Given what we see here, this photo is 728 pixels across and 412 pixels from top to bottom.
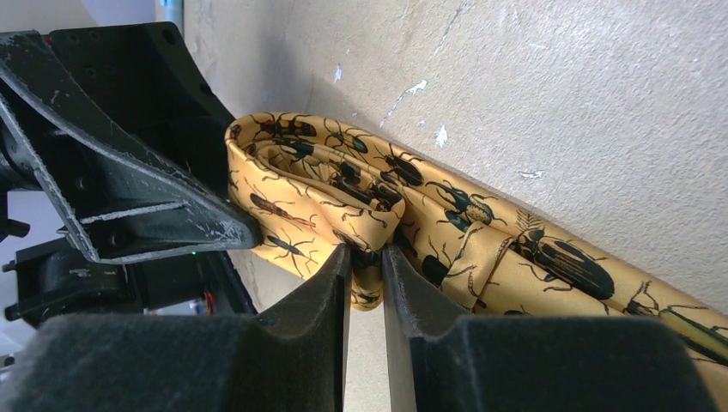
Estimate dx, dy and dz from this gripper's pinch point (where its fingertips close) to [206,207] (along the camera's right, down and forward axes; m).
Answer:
(-0.067, -0.017, 0.005)

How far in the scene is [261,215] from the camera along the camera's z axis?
6.15 inches

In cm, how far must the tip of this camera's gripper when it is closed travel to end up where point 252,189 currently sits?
5.2

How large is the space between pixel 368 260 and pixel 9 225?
0.245 metres

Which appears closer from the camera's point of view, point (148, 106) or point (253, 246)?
point (253, 246)

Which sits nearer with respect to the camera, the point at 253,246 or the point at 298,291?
the point at 298,291

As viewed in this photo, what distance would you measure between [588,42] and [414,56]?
0.203 feet

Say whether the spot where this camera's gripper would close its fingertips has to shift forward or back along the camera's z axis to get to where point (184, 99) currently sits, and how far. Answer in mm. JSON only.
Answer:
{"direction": "forward", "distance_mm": 46}

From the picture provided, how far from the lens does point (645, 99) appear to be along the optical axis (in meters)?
0.085

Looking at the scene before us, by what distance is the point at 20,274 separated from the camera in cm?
30.5

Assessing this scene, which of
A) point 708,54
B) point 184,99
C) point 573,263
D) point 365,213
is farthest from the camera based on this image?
point 184,99

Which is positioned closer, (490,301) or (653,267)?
(653,267)

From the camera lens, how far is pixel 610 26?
8.8 centimetres

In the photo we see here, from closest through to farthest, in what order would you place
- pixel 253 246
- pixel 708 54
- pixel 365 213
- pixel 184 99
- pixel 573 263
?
pixel 708 54, pixel 573 263, pixel 365 213, pixel 253 246, pixel 184 99

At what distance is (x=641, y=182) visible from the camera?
0.088 m

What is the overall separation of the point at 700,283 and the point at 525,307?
39mm

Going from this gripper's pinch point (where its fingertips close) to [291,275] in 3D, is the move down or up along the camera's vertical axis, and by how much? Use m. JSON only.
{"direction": "down", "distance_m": 0.029}

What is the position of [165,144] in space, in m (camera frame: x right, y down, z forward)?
(-0.114, -0.038, 0.206)

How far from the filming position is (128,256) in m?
0.171

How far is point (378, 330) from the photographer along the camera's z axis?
0.185 meters

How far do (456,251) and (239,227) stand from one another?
0.090 meters

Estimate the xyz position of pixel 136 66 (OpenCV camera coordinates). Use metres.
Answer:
(-0.122, -0.076, 0.191)

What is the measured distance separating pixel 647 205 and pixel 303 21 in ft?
0.579

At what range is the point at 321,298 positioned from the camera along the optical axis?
0.088 metres

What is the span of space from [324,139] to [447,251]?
0.079 meters

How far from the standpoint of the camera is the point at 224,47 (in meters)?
0.290

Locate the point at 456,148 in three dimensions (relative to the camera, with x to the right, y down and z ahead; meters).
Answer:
(0.030, -0.022, 0.130)
